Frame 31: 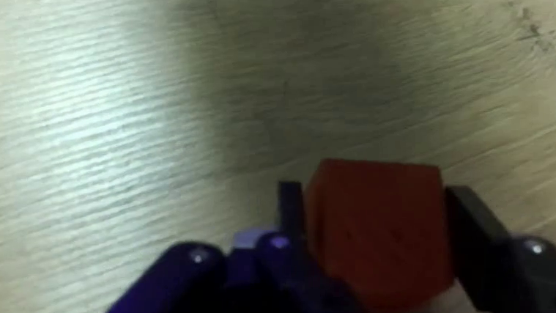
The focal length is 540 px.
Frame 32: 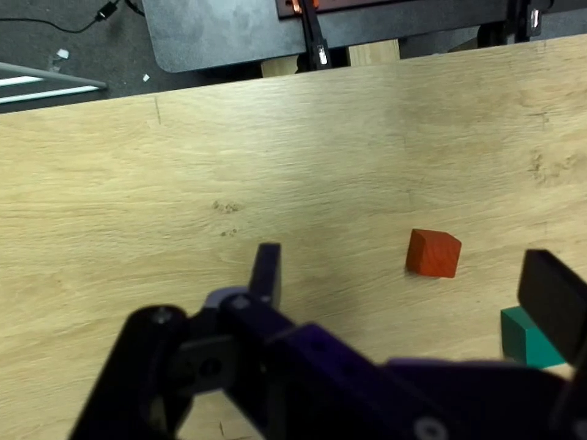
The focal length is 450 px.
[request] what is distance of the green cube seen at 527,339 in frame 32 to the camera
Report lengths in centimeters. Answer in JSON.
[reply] {"answer_cm": 47.0}
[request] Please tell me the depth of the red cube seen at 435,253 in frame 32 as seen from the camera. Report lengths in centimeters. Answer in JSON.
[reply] {"answer_cm": 45.4}
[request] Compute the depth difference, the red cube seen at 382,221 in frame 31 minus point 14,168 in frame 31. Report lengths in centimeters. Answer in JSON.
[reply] {"answer_cm": -3.4}
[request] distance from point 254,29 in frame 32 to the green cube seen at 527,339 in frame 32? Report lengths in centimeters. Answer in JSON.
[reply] {"answer_cm": 44.3}
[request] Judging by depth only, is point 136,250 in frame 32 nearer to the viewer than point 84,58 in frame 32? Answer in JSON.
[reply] {"answer": true}
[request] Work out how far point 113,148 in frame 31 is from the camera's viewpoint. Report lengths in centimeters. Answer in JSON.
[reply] {"answer_cm": 20.7}
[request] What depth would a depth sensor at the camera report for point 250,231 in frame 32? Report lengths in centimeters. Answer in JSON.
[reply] {"answer_cm": 45.8}
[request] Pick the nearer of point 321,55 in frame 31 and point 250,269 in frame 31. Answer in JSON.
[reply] {"answer": "point 250,269 in frame 31"}
